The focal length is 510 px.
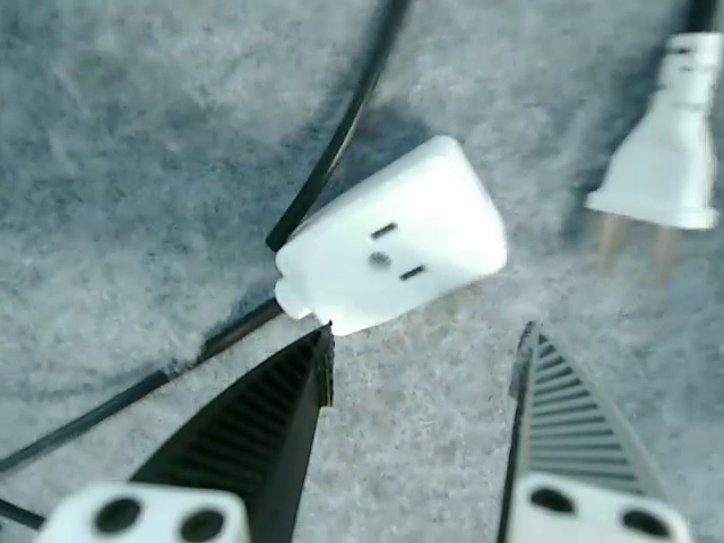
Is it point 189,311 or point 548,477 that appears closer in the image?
point 548,477

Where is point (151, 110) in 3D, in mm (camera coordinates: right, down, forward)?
(-58, -44, 142)

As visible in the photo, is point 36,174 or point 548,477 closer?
point 548,477

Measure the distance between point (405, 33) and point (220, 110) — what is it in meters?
0.054

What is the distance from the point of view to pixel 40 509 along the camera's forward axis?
20.1cm

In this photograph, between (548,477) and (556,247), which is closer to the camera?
(548,477)

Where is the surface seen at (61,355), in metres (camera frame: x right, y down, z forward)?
(-0.102, 0.029, 0.174)

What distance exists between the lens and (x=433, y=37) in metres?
0.132

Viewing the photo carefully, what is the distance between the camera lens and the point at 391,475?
0.199 m

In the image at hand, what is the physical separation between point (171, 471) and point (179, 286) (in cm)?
9.0

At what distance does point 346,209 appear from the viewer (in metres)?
0.131

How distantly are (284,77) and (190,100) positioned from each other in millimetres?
27

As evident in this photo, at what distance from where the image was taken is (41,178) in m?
0.149

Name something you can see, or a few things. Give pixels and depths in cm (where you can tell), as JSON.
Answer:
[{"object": "white outlet socket", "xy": [391, 236]}, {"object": "black cord", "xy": [339, 137]}, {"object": "grey carpeted worktop", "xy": [137, 137], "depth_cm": 14.5}, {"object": "white two-prong plug", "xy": [668, 146]}]

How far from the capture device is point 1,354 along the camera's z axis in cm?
17.3

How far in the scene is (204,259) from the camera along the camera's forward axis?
6.34 inches

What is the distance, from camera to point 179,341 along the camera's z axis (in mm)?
173

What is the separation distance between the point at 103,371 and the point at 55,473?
0.051 metres
